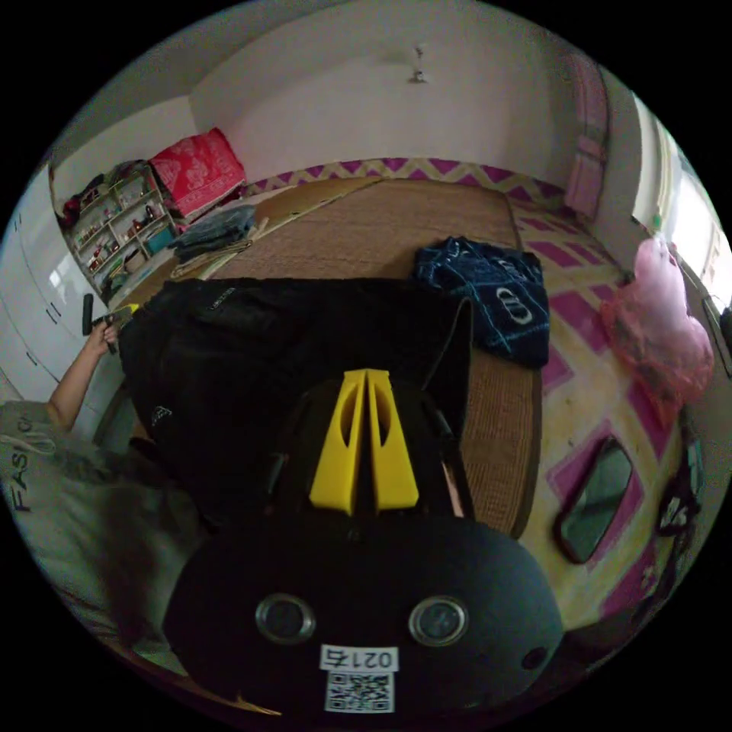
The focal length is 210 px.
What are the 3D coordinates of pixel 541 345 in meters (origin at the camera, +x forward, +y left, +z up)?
(0.285, -0.284, 0.043)

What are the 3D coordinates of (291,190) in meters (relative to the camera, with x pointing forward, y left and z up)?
(1.446, 0.673, 1.599)

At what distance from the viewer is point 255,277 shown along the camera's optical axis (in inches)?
21.53

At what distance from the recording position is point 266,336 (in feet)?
1.21

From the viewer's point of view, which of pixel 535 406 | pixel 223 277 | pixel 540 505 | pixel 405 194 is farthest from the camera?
pixel 405 194

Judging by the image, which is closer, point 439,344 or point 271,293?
point 439,344

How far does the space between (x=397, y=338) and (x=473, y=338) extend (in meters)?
0.13

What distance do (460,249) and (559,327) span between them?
29.5 centimetres

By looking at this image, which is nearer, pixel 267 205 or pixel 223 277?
pixel 223 277

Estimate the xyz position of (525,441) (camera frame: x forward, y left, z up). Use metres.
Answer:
(0.237, -0.213, -0.095)

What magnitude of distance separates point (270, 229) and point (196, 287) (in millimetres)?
436

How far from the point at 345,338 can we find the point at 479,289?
10.06 inches

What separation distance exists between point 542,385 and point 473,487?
20.3 centimetres

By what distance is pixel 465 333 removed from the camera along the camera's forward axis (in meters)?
0.30

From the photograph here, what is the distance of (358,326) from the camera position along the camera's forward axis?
1.112ft

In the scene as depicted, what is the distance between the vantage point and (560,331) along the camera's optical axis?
0.34 meters

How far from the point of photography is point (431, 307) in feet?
1.07

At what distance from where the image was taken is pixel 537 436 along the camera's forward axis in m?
0.24

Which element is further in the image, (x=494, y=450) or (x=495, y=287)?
(x=495, y=287)

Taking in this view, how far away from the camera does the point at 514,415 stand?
0.26 metres

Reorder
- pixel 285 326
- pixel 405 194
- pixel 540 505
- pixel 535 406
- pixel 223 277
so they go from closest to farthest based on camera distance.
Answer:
pixel 540 505, pixel 535 406, pixel 285 326, pixel 223 277, pixel 405 194

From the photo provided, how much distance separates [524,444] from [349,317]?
32.8cm

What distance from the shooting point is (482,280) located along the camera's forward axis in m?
0.35
